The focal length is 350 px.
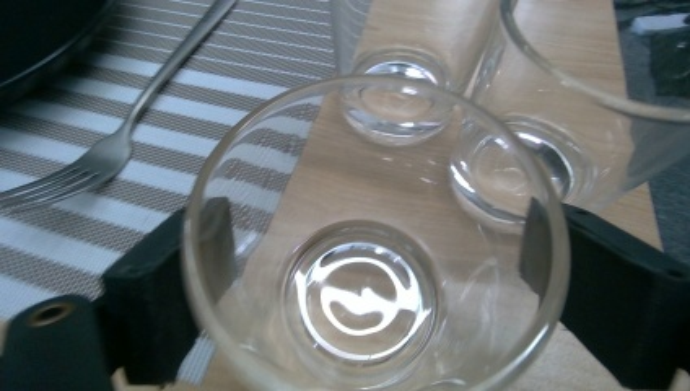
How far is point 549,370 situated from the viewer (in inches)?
5.10

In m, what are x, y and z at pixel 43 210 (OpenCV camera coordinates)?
(-0.141, 0.007, 0.164)

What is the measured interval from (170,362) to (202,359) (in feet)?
0.244

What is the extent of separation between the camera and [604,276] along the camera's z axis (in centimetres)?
6.9

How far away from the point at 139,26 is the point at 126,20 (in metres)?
0.013

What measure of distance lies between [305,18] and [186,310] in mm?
218

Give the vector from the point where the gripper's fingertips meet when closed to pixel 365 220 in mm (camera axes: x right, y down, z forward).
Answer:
(0, 1, 26)

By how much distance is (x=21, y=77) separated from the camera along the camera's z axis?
6.71 inches

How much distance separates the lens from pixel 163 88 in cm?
20.4

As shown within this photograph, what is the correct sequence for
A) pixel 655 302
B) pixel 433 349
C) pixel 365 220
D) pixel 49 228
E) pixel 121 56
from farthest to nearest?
pixel 121 56 > pixel 49 228 > pixel 365 220 > pixel 433 349 > pixel 655 302

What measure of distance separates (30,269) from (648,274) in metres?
0.209

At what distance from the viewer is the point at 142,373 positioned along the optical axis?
64 millimetres

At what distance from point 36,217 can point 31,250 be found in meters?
0.017

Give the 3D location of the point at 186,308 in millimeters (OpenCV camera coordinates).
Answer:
(-32, 23, 72)

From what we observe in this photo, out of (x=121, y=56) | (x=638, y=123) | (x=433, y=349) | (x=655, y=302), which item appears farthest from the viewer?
(x=121, y=56)

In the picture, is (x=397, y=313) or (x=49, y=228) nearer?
(x=397, y=313)

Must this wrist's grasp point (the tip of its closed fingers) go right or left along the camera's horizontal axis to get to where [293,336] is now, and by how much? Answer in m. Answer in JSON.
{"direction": "left", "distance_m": 0.026}

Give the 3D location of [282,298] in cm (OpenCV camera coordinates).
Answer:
(-2.2, 3.7, 12.6)

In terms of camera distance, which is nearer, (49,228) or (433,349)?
(433,349)

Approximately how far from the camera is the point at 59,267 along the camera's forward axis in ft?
0.494

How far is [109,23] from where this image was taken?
23.5 centimetres

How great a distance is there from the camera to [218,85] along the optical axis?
205 millimetres

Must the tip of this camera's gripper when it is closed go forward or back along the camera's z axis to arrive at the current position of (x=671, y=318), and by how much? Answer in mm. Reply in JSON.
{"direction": "back", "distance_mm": 52}

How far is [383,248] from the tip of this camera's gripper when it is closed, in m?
0.028

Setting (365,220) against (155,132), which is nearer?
(365,220)

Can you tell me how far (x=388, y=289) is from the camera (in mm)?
131
